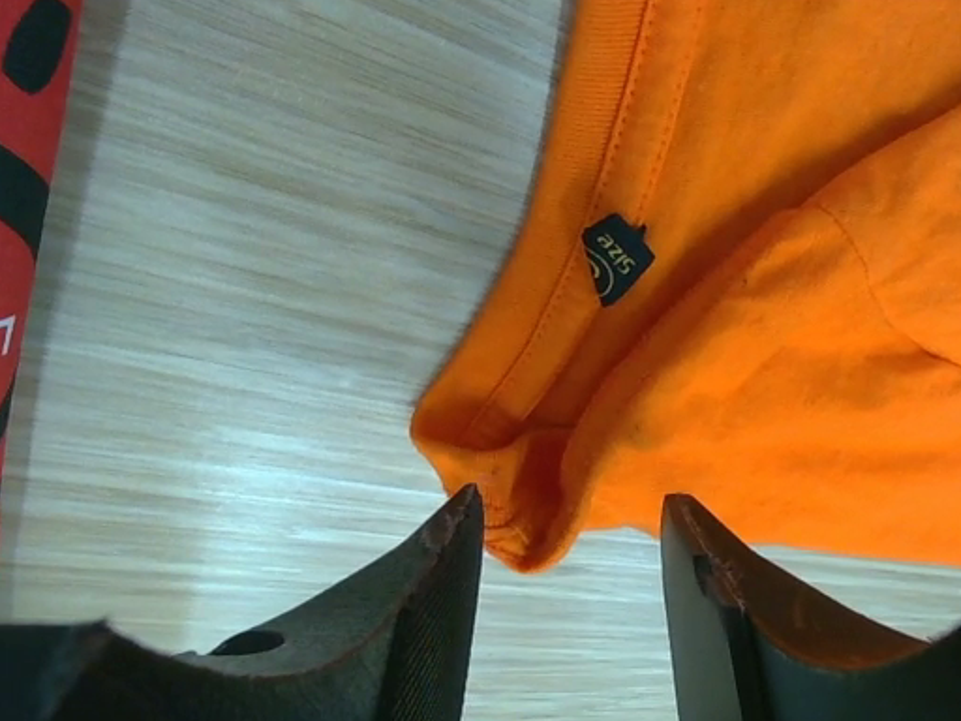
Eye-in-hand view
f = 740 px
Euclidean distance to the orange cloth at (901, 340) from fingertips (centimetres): 9.9
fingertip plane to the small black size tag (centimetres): 3.6
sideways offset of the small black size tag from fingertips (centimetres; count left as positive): -0.9
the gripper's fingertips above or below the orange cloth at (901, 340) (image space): below
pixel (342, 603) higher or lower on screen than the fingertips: lower
